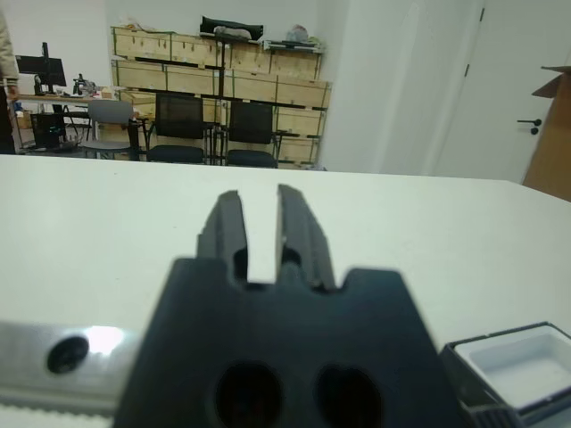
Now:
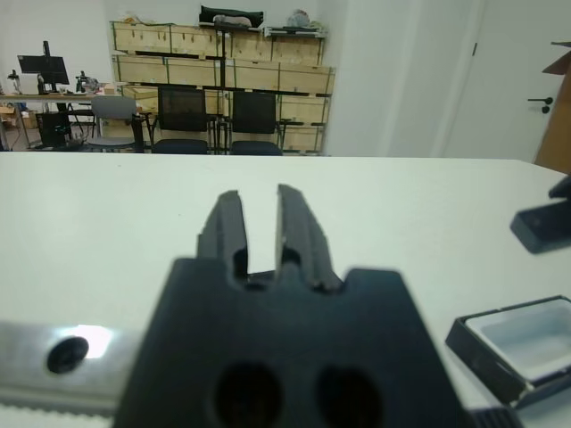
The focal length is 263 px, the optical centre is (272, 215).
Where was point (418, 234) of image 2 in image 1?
[410, 253]
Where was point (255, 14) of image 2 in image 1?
[255, 27]
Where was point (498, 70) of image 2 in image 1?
[489, 92]
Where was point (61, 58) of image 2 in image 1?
[59, 60]
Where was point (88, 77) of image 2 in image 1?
[86, 80]
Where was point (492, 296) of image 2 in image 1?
[480, 320]
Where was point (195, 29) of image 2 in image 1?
[196, 39]
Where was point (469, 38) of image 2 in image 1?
[462, 60]
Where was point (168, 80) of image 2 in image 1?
[166, 87]
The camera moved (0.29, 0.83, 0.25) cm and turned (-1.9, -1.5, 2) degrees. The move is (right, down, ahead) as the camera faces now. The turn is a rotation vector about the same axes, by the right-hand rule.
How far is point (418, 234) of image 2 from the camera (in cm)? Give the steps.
Match in image 1: (410, 253)
Lens distortion: small
Corrected for the turn = (410, 253) rotated by (1.9, 1.5, -2) degrees = (419, 240)
Parallax in y = 240 - 234 = 6 px, too small to triangulate
Depth by eye ≈ 33.0 cm
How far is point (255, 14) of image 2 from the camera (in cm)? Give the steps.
Match in image 1: (255, 27)
Lens distortion: small
Corrected for the turn = (255, 27) rotated by (1.9, 1.5, -2) degrees = (255, 14)
Parallax in x = 255 - 255 = 0 px, too small to triangulate
Depth by eye ≈ 294.2 cm
